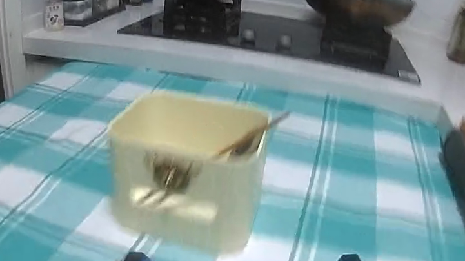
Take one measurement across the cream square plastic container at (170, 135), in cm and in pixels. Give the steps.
Actual size ~ 17.7 cm
Edge pixels: (170, 240), (196, 96)
Size in the image = sqrt((196 - 170)**2 + (240 - 96)**2) = 146 px
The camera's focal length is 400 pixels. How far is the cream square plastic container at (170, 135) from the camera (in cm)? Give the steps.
Distance = focal length * actual size / size in the image = 400 * 17.7 / 146 = 48.5 cm
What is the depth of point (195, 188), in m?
0.39
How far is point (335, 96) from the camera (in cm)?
80.0
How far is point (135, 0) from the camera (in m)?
1.26
